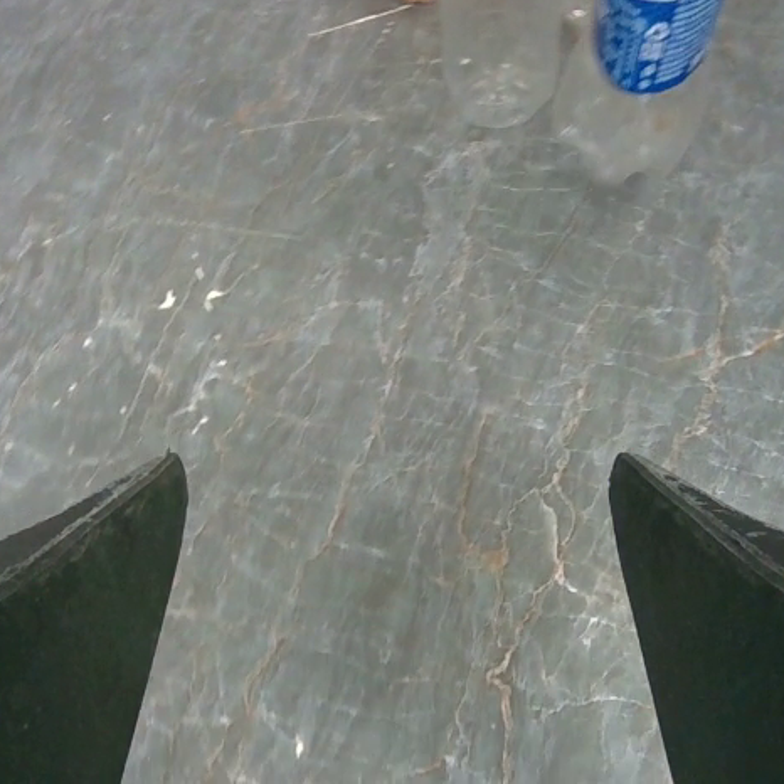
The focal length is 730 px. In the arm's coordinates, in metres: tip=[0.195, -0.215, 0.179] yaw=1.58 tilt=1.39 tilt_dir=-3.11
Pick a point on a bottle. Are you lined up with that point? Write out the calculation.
Bottle: pixel (492, 95)
Where the gripper would land if lowered straight down: (456, 626)
Gap right in the picture ≈ 0.033 m
Gap up in the picture ≈ 0.280 m
Picture right, in the arm's axes = (cos(yaw), sin(yaw)) = (cos(1.58), sin(1.58)) = (-0.009, 1.000)
Picture up, in the arm's axes = (-sin(yaw), cos(yaw)) = (-1.000, -0.009)
Move = gap right × picture right + gap up × picture up = 0.033 × (-0.009, 1.000) + 0.280 × (-1.000, -0.009) = (-0.280, 0.030) m
Goal = tip + move = (0.195, -0.215) + (-0.280, 0.030) = (-0.085, -0.185) m
Distance to move = √((-0.280)² + 0.030²) = 0.282 m
Lined up (within 0.02 m)? 0.282 ≥ 0.02, so no
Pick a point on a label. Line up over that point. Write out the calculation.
Label: pixel (655, 19)
Where the gripper would land if lowered straight down: (456, 626)
Gap right in the picture ≈ 0.088 m
Gap up in the picture ≈ 0.181 m
Picture right, in the arm's axes = (cos(yaw), sin(yaw)) = (cos(1.58), sin(1.58)) = (-0.009, 1.000)
Picture up, in the arm's axes = (-sin(yaw), cos(yaw)) = (-1.000, -0.009)
Move = gap right × picture right + gap up × picture up = 0.088 × (-0.009, 1.000) + 0.181 × (-1.000, -0.009) = (-0.182, 0.086) m
Goal = tip + move = (0.195, -0.215) + (-0.182, 0.086) = (0.013, -0.129) m
Distance to move = √((-0.182)² + 0.086²) = 0.201 m
Already lined up (within 0.02 m)? 0.201 ≥ 0.02, so no
